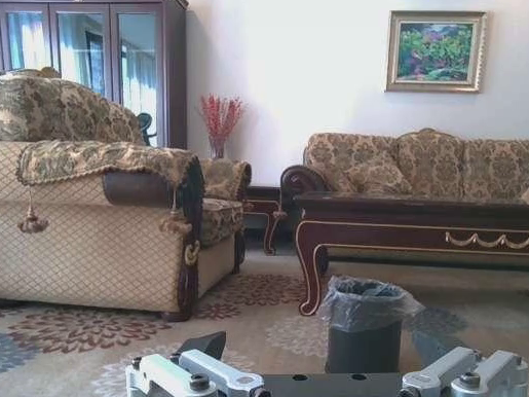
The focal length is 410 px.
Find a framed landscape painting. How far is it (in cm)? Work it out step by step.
Position in the image: (436, 45)
Edge pixels: (388, 50), (483, 52)
Size in the image = √((483 - 388)² + (52 - 50)²) = 95 px
Physical size ≈ 77.7 cm
Distance = focal length · physical size / size in the image = 410 · 77.7 / 95 = 335.3 cm
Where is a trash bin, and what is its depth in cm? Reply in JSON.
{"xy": [365, 312], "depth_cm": 108.6}
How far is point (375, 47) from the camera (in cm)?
338.6
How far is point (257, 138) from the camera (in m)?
3.603
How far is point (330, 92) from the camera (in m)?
3.480
